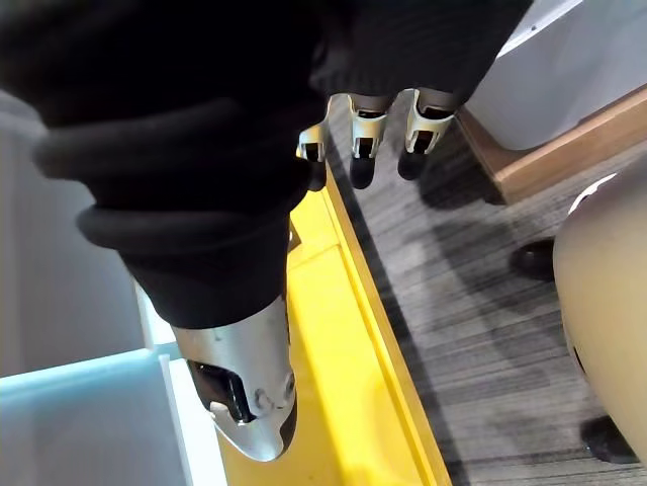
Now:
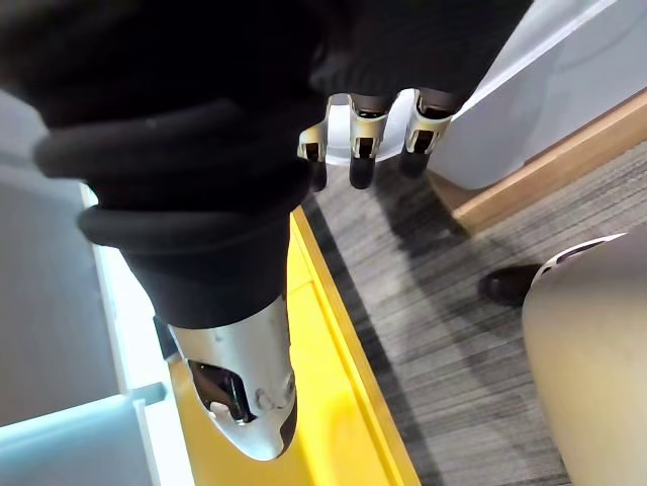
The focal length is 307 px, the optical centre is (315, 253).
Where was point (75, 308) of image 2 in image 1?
[104, 265]
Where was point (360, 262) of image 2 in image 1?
[385, 231]
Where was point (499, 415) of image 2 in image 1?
[520, 388]
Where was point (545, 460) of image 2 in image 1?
[563, 434]
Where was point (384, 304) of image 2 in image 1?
[408, 274]
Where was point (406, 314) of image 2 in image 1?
[431, 285]
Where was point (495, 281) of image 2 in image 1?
[529, 254]
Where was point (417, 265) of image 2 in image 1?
[445, 236]
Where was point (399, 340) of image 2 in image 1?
[421, 311]
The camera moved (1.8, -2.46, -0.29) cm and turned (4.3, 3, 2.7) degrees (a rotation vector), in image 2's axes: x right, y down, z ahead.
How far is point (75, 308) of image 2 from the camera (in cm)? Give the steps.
Match in image 1: (104, 265)
Lens distortion: small
Without the rotation = (104, 265) rotated by (-4.3, -3, -2.7) degrees = (79, 300)
Shift in y = 300 - 308 = -8 px, too small to triangulate
Depth by eye ≈ 100.4 cm
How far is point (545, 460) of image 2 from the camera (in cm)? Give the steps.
Match in image 1: (563, 434)
Lens distortion: small
Without the rotation = (563, 434) rotated by (-4.3, -3, -2.7) degrees = (557, 446)
Shift in y = 446 - 460 = -14 px
Pixels from centre = 446 - 253 = 193 px
Depth = (focal length * move down - pixels from centre * move ahead) / shift = (307 * (-2.46) - 193 * (-0.29)) / (-14) = (-755.22 - (-55.97)) / (-14) = -699.25 / (-14) = 49.9 cm
